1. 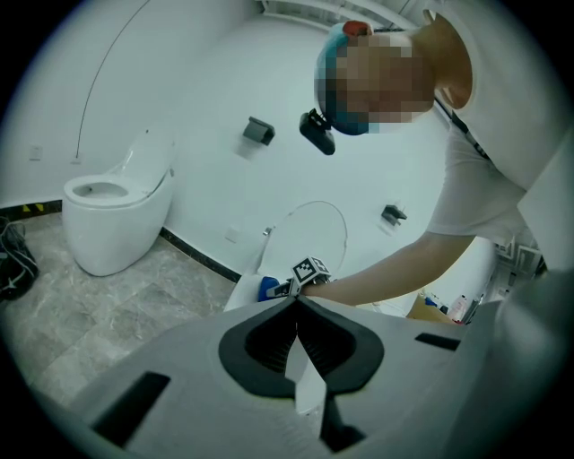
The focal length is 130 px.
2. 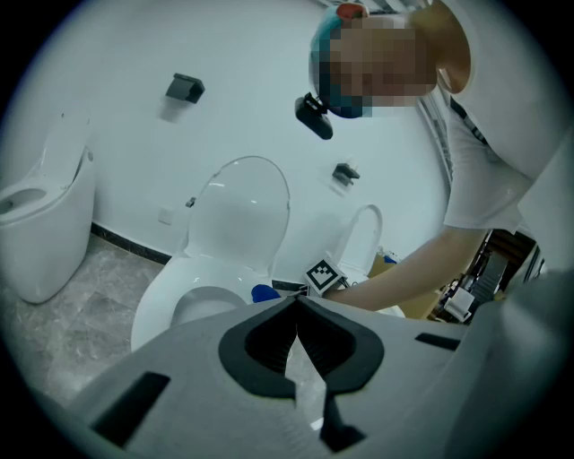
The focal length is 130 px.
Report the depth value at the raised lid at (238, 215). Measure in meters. Approximately 0.47 metres.
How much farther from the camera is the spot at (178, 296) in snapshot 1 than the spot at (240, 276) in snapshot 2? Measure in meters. 0.17 metres.
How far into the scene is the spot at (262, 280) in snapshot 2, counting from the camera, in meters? Approximately 0.47 metres.
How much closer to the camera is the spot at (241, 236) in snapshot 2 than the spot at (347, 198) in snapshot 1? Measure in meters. 0.40 metres.
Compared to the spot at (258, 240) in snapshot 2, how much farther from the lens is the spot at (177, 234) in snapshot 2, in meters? Approximately 0.18 metres.
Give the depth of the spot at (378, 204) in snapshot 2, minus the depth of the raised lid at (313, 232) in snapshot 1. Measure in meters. 0.56 metres.
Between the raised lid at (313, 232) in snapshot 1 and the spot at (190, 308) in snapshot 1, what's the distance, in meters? Approximately 0.77 metres.
